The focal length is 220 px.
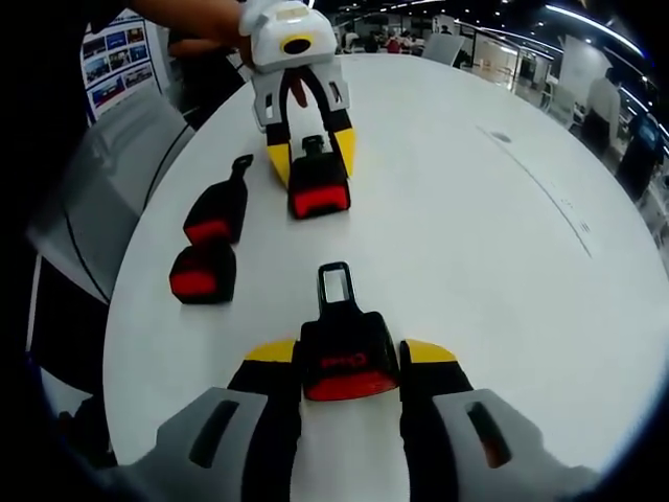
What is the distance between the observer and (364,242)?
175 mm

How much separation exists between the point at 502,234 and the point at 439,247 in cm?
7.2

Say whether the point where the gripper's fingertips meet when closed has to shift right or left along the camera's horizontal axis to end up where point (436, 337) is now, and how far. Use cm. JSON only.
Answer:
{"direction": "right", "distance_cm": 5.8}

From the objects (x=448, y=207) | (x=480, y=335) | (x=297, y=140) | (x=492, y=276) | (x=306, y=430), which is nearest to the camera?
(x=306, y=430)

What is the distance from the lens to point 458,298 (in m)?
0.139

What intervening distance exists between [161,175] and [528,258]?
2.077ft

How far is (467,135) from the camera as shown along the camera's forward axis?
28.2cm

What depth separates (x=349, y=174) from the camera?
218 mm

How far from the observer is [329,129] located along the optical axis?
19.9 cm

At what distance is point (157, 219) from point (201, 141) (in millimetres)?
235

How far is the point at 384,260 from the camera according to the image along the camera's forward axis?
16.3 centimetres

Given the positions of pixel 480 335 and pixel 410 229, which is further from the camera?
pixel 410 229

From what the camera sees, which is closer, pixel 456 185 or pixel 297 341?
pixel 297 341

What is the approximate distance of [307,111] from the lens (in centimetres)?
36.9

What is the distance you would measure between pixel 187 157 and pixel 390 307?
1.435ft

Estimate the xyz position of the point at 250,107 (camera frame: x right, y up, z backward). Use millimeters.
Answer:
(-237, 362, -459)

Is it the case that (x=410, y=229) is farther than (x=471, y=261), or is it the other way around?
(x=410, y=229)

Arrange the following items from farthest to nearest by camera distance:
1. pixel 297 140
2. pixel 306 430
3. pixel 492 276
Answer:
pixel 297 140, pixel 492 276, pixel 306 430

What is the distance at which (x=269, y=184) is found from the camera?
23.1cm

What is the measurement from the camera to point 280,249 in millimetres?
177

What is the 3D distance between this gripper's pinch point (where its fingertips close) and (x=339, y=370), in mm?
32

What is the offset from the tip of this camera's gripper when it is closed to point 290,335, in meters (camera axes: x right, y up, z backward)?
(-0.038, 0.003, -0.009)

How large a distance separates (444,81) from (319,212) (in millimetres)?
779

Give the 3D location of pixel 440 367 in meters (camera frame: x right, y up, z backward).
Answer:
(0.040, -0.049, -0.073)

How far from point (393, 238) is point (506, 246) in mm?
108

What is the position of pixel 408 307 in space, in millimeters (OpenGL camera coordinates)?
(45, -42, -139)

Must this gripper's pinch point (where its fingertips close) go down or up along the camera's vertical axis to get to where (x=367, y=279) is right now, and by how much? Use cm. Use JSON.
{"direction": "up", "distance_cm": 3.8}
